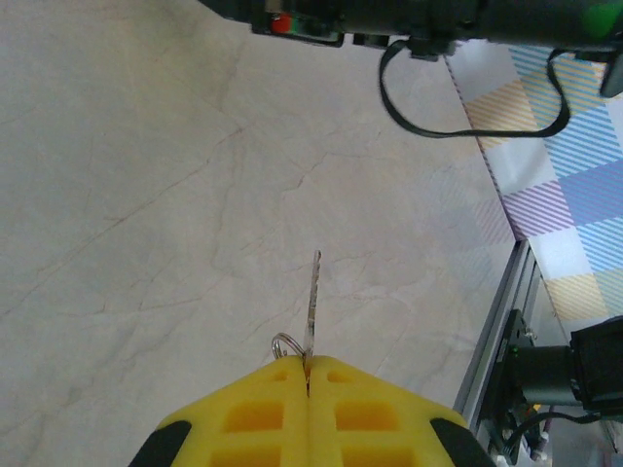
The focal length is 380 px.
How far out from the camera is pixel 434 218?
1.336ft

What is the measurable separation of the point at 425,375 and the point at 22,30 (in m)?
0.336

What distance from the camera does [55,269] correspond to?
0.471ft

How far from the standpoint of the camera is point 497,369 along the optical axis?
1.344ft

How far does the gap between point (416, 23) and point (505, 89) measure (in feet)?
1.929

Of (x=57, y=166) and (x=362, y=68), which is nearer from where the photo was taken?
(x=57, y=166)

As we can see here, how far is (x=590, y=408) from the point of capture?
0.363 meters

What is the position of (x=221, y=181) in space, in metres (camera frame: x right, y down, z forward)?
(-0.047, -0.030, 0.212)

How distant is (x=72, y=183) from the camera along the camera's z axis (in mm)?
155

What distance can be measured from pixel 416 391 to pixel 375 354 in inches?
2.33

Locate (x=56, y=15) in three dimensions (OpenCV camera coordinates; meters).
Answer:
(-0.110, -0.097, 0.167)

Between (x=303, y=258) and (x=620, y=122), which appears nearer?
(x=303, y=258)

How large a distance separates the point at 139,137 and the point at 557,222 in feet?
2.275

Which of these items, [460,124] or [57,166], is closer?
[57,166]

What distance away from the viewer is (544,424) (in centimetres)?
47.5

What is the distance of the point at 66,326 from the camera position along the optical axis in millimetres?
141

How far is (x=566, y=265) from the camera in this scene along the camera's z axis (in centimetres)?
66.7
